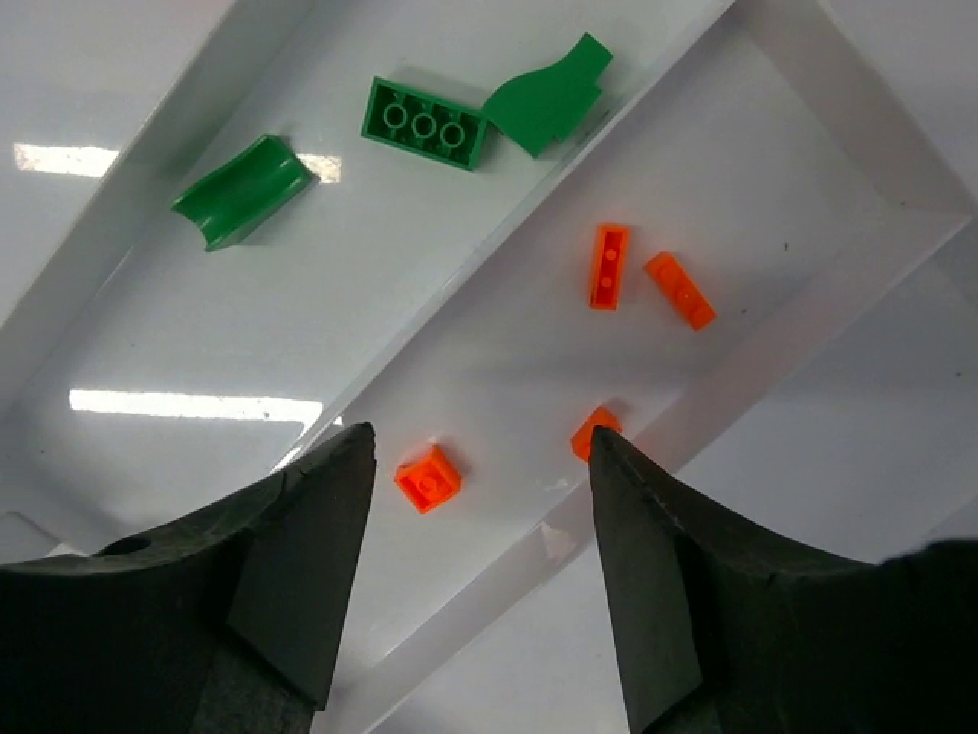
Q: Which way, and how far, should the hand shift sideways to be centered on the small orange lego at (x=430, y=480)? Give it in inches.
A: left by 0.7 in
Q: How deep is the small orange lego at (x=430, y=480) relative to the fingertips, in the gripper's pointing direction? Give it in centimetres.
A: 1.6 cm
